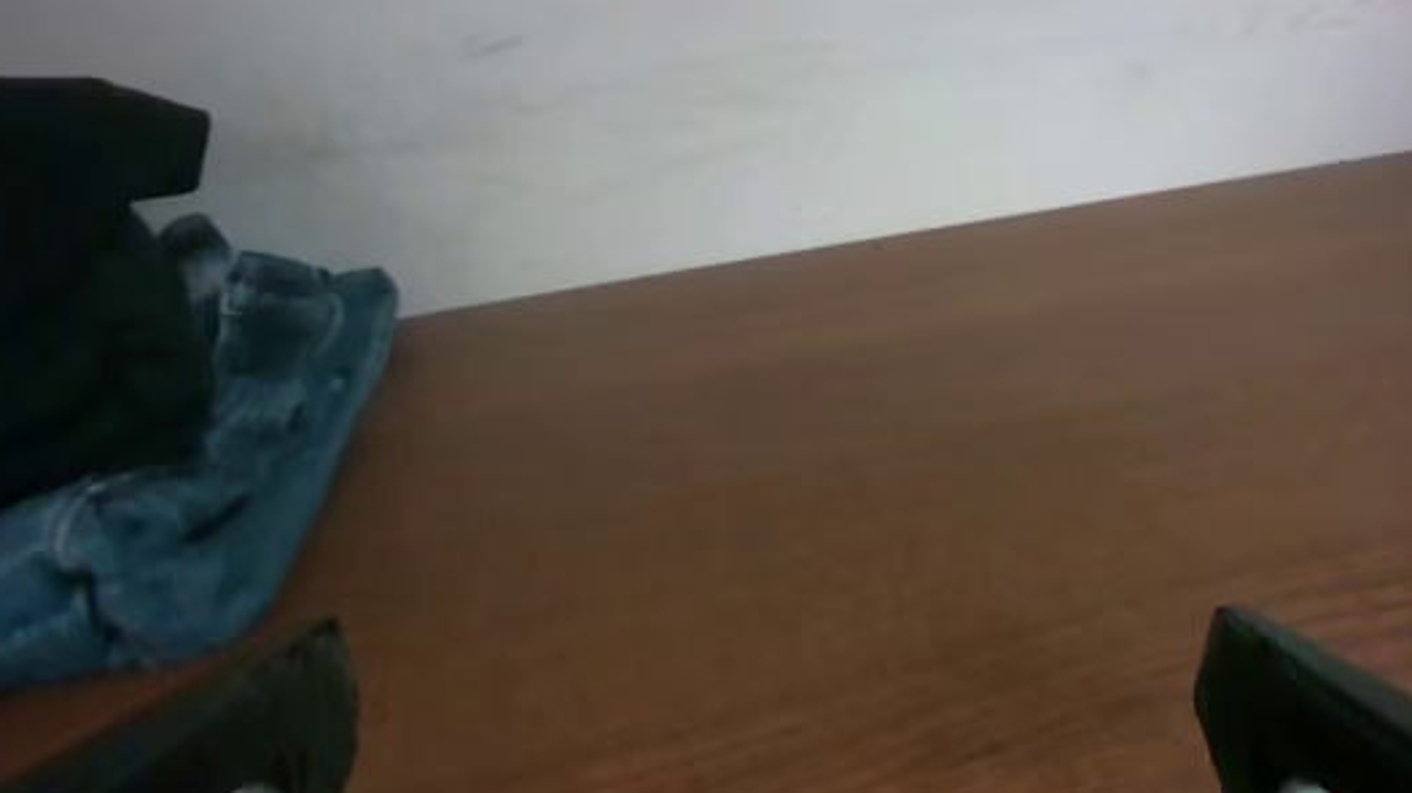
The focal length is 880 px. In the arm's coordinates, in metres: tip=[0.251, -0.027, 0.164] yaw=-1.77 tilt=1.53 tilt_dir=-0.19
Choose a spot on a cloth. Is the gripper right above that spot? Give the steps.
Cloth: at (125, 571)
Where the gripper would land: below the picture
Error right in the picture ≈ -0.251 m
Error up in the picture ≈ 0.168 m
Picture right, in the arm's axes = (cos(yaw), sin(yaw)) = (cos(-1.77), sin(-1.77)) = (-0.198, -0.980)
Picture up, in the arm's axes = (-sin(yaw), cos(yaw)) = (0.980, -0.198)
Move = error right × picture right + error up × picture up = -0.251 × (-0.198, -0.980) + 0.168 × (0.980, -0.198) = (0.214, 0.213) m
Target = tip + move = (0.251, -0.027) + (0.214, 0.213) = (0.465, 0.186) m
Distance to move = √(0.214² + 0.213²) = 0.302 m
Lined up (within 0.02 m)? 0.302 ≥ 0.02, so no
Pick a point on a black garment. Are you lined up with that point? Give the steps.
Black garment: at (65, 361)
Where the gripper would land: below the picture
Error right in the picture ≈ -0.292 m
Error up in the picture ≈ 0.230 m
Picture right, in the arm's axes = (cos(yaw), sin(yaw)) = (cos(-1.77), sin(-1.77)) = (-0.198, -0.980)
Picture up, in the arm's axes = (-sin(yaw), cos(yaw)) = (0.980, -0.198)
Move = error right × picture right + error up × picture up = -0.292 × (-0.198, -0.980) + 0.230 × (0.980, -0.198) = (0.283, 0.241) m
Target = tip + move = (0.251, -0.027) + (0.283, 0.241) = (0.534, 0.214) m
Distance to move = √(0.283² + 0.241²) = 0.372 m
Lined up (within 0.02 m)? 0.372 ≥ 0.02, so no
